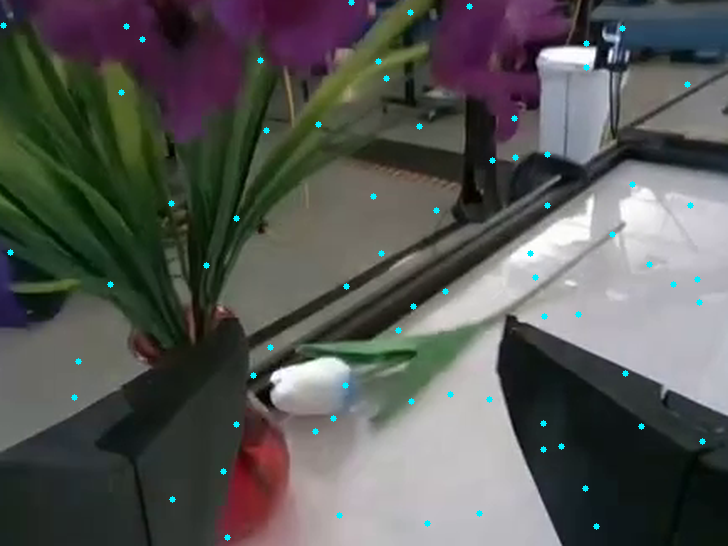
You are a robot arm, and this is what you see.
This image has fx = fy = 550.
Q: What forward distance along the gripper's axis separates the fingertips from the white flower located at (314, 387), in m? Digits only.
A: 0.159
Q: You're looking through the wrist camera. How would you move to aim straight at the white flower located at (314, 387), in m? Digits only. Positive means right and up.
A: (-0.018, -0.118)
